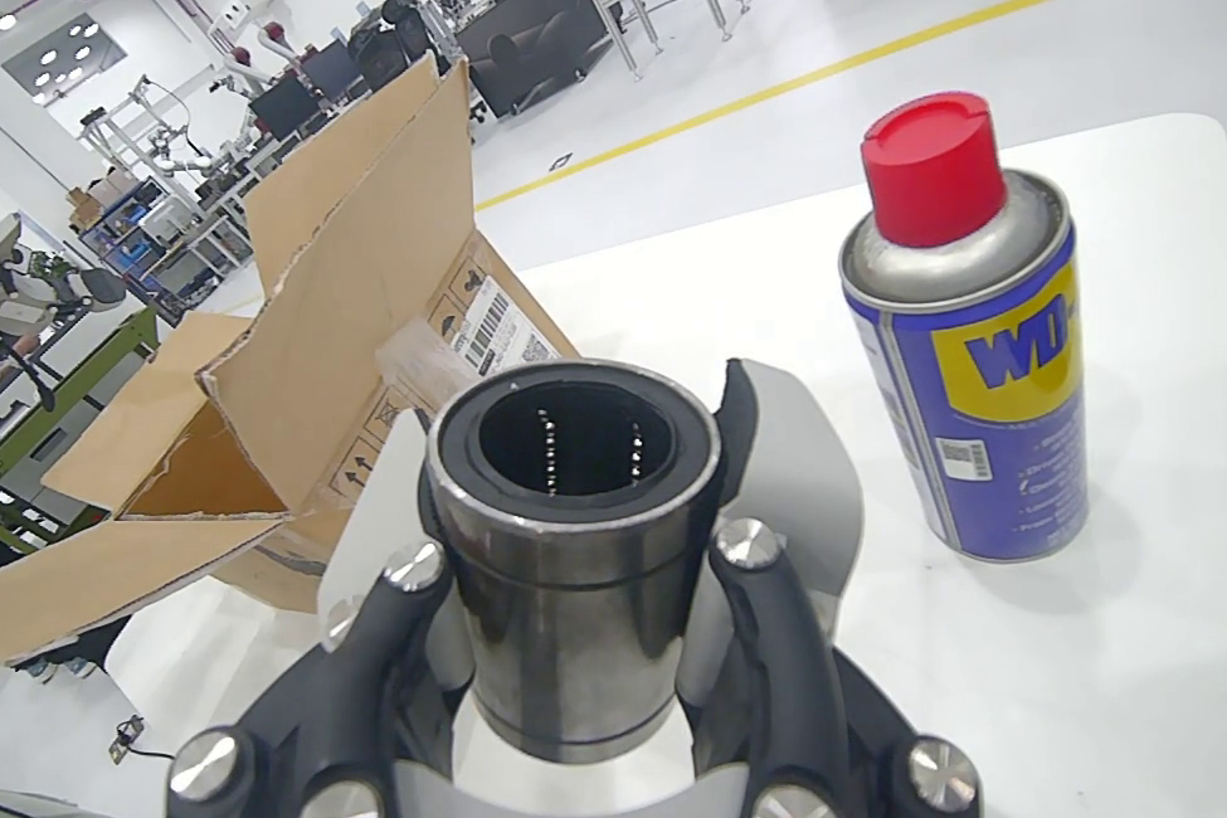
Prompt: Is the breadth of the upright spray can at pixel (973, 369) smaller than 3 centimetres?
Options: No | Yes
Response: No

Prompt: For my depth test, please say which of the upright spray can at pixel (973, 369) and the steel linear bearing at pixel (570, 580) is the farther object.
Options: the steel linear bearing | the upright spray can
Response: the upright spray can

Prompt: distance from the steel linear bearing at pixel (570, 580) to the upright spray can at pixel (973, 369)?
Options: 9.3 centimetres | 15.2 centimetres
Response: 15.2 centimetres

